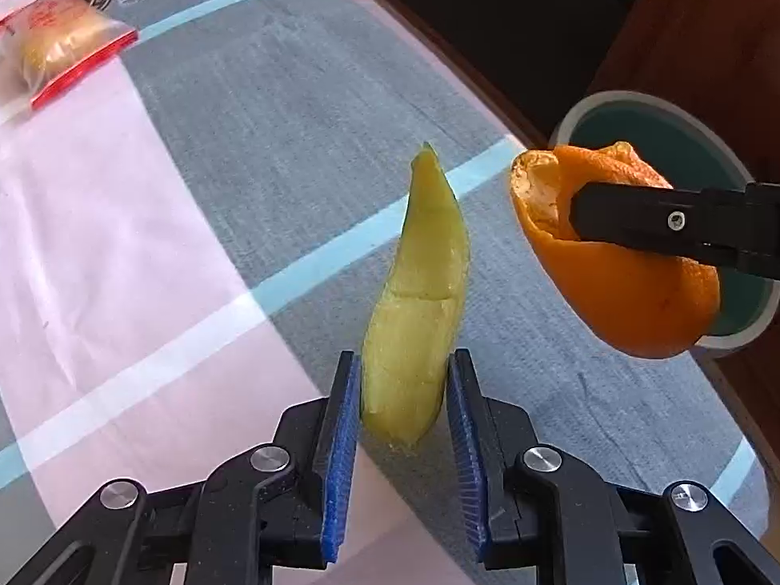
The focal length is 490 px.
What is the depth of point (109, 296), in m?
0.191
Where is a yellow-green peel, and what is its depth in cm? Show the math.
Position in the image: (418, 302)
Edges: (382, 287), (464, 306)
Size in the image = sqrt((464 - 382)**2 + (306 - 287)**2) = 84 px
Real size ~ 2.3 cm
Depth = focal length * real size / size in the image = 490 * 2.3 / 84 = 13.4 cm
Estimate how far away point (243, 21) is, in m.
0.284
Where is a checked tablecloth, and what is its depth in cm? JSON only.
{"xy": [223, 173], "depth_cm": 22.9}
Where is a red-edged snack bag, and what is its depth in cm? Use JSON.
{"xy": [63, 42], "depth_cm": 22.9}
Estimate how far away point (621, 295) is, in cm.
13.0
